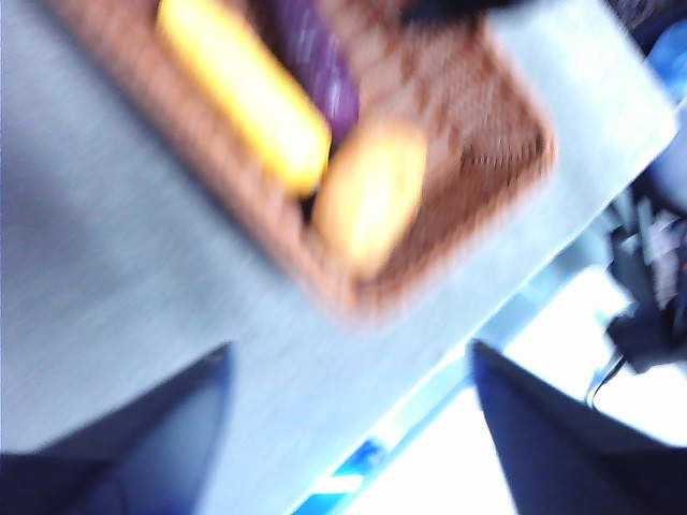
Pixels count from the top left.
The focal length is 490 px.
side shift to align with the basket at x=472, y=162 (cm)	right: 9.8
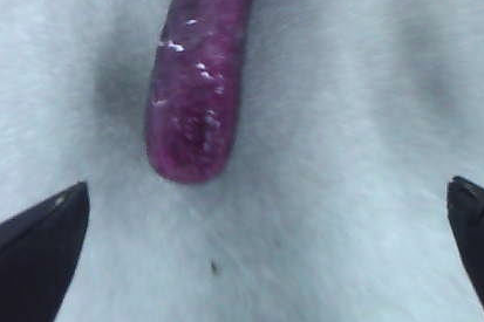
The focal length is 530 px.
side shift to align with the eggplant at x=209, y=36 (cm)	left: 2.5
